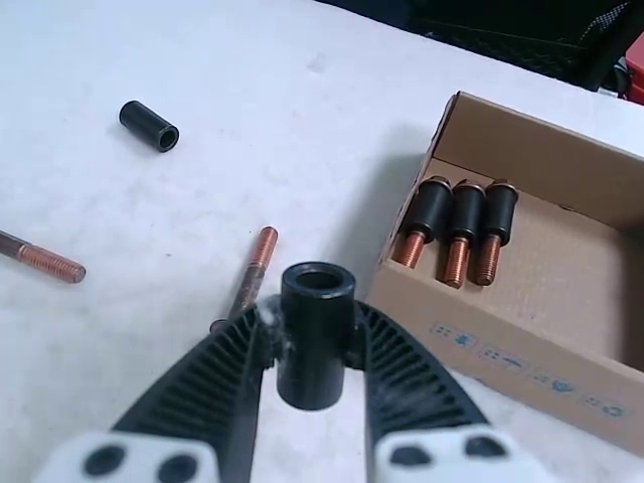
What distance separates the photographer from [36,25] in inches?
13.04

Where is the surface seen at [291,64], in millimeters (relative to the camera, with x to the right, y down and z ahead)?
(-30, -130, 333)

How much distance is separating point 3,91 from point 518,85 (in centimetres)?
36.0

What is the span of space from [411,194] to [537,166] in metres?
0.097

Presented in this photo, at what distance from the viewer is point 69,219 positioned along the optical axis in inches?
9.18

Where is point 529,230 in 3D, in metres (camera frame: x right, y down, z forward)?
(0.113, -0.006, 0.261)

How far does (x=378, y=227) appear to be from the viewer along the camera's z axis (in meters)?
0.252

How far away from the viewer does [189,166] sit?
264 millimetres

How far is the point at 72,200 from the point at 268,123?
0.400 feet

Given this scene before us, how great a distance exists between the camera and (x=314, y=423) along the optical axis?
7.42 inches

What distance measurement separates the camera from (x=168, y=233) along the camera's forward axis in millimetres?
235

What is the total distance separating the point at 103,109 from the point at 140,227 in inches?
3.97

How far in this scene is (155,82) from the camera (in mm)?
306

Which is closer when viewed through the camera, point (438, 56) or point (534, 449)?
point (534, 449)

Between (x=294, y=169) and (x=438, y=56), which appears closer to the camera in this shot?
(x=294, y=169)

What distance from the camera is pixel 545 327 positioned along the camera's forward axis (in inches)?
8.83

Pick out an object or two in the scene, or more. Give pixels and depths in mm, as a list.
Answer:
- black sleeve (317, 347): 121 mm

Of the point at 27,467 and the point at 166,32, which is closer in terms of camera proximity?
the point at 27,467
